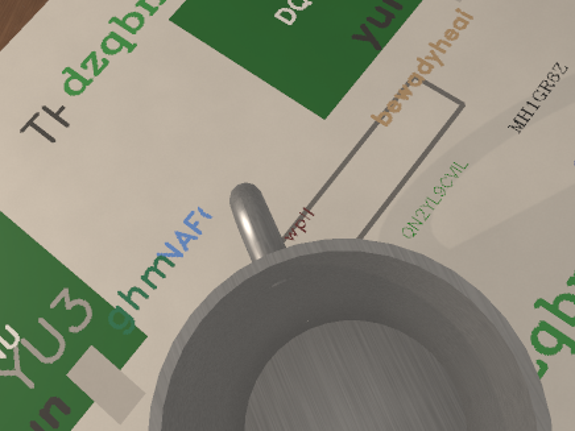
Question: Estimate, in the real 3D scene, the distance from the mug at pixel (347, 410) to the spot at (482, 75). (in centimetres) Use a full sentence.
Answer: From the mug at pixel (347, 410) to the spot at (482, 75) it is 15.2 centimetres.

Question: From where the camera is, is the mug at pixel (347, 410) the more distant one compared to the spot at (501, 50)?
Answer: no

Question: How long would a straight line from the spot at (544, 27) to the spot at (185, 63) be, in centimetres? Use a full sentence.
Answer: The 3D distance between the spot at (544, 27) and the spot at (185, 63) comes to 16.0 centimetres.

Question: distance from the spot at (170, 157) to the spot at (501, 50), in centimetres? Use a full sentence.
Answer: The straight-line distance between the spot at (170, 157) and the spot at (501, 50) is 15.2 centimetres.

